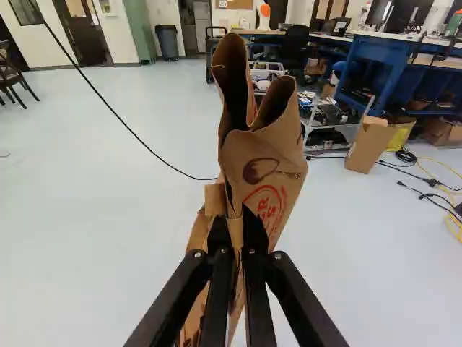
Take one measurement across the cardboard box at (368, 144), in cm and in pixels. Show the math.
Real size ≈ 25.3 cm
Edge pixels: (355, 139), (383, 151)
Size in the image = √((383 − 355)² + (151 − 139)²) = 30 px
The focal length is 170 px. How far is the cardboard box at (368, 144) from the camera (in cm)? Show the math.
Depth = focal length × real size / size in the image = 170 × 25.3 / 30 = 143.4 cm
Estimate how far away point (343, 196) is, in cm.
139.9
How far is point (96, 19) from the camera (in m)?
4.590
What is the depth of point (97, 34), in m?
4.818
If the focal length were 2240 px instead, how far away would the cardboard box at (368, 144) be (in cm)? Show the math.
Depth = focal length × real size / size in the image = 2240 × 25.3 / 30 = 1889.1 cm
